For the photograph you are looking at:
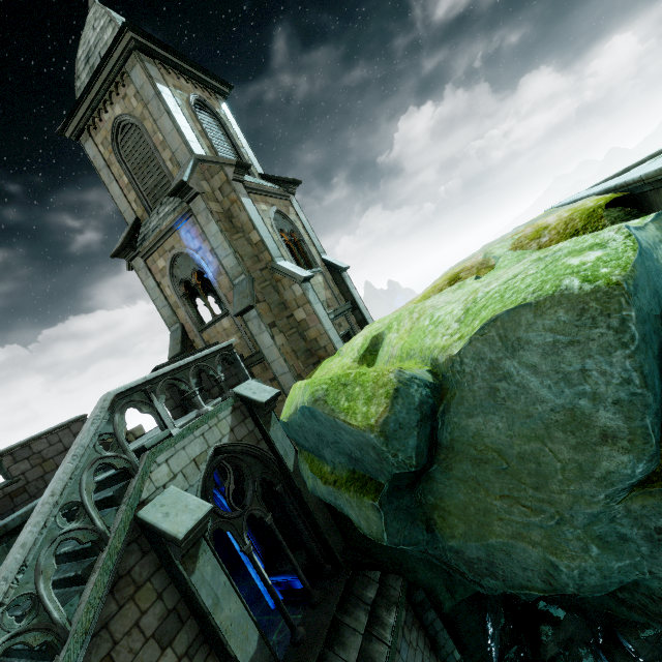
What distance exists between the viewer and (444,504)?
14.2ft

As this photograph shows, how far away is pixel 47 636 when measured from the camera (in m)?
4.26

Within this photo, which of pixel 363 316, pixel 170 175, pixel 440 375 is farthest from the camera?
pixel 363 316

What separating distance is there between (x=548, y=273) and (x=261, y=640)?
764 centimetres

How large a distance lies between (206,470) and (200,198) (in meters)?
9.45

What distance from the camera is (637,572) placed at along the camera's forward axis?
301cm

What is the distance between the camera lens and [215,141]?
14.3 meters

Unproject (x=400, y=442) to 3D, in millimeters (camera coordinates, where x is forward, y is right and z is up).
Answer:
(3752, 791, -1260)

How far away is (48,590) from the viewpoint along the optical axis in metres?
4.44

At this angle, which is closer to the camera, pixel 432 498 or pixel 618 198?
pixel 432 498

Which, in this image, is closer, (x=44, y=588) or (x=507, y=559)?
(x=507, y=559)

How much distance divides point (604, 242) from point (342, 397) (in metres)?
3.34

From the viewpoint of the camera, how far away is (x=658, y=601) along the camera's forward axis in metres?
3.11

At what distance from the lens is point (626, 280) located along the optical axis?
112 inches

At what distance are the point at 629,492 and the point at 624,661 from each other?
2072 centimetres

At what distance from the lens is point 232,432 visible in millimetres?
7742

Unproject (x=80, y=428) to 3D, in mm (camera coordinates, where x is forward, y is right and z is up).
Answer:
(10750, -8146, -3175)

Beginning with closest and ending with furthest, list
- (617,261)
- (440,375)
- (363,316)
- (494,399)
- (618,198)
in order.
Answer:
(617,261)
(494,399)
(440,375)
(618,198)
(363,316)

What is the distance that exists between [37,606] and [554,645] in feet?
68.8

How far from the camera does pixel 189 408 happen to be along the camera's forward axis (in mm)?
10188

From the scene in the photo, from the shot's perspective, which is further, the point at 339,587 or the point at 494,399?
the point at 339,587

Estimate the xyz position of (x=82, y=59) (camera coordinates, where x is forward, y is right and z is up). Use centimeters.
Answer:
(1452, -1091, 1191)

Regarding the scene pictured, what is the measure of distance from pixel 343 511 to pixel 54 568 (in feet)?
13.5
